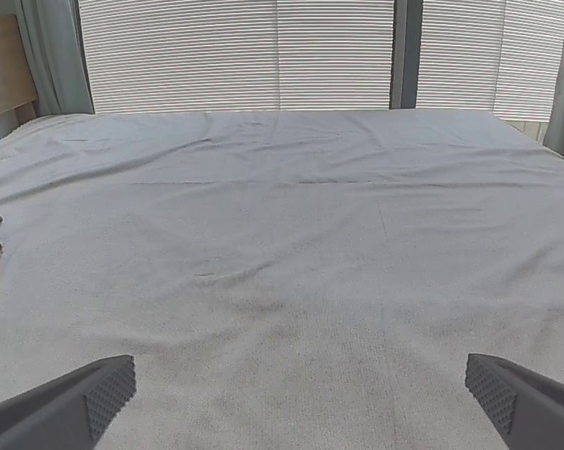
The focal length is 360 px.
Seen from the camera, of the spot at pixel (395,164) and the spot at pixel (328,103) the further one is the spot at pixel (328,103).
A straight line from the spot at pixel (491,14) to the spot at pixel (559,333) would be 1.34 m long.
Along the camera's viewing axis, the spot at pixel (192,82) is 1.45 m out.
The spot at pixel (521,63) is at a depth of 1.23 m.
From the viewpoint, the spot at pixel (554,119) is farther than the spot at pixel (559,333) by approximately 0.88 m.
The camera is separated from the spot at pixel (491,14) by 1.15 m.
The straight-line distance between the spot at pixel (395,164) and the spot at pixel (328,103) is 0.75 m.
